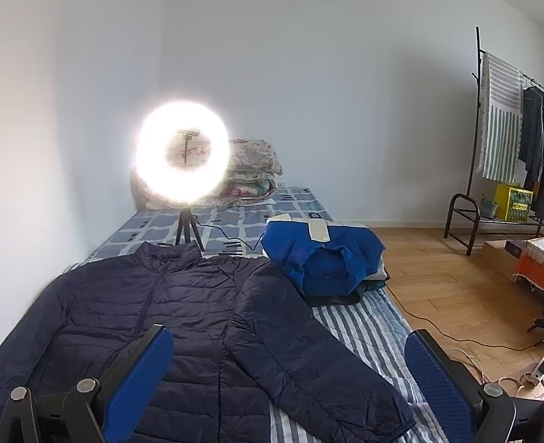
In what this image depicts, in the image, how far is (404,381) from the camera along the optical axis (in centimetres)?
40.2

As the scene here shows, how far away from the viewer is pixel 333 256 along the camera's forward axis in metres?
0.676

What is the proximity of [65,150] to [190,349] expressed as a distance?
782 mm

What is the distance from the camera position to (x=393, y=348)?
49.0 cm

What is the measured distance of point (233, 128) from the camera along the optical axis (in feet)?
5.750

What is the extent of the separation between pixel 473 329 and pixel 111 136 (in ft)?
5.745

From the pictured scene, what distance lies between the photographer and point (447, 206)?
6.470ft

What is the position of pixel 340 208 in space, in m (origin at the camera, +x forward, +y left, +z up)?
(1.952, -0.482, 0.091)

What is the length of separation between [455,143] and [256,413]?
2260 millimetres

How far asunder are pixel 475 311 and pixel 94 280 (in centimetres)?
148.3

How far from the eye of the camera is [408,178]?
74.87 inches

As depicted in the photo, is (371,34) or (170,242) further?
(371,34)

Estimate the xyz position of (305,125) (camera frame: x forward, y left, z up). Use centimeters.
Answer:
(177.2, -21.2, 62.7)

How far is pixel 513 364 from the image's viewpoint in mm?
655

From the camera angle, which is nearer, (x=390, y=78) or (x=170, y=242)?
(x=170, y=242)

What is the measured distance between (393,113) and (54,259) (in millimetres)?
2057

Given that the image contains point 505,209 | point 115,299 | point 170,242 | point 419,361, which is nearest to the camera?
point 419,361

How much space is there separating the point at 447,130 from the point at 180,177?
197.0cm

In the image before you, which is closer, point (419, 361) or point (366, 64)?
point (419, 361)

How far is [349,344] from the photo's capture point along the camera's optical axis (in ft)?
1.668

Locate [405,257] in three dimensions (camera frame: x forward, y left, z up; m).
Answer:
(1.539, -0.792, -0.206)

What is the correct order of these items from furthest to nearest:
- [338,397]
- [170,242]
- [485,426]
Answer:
[170,242], [338,397], [485,426]

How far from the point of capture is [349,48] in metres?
1.610
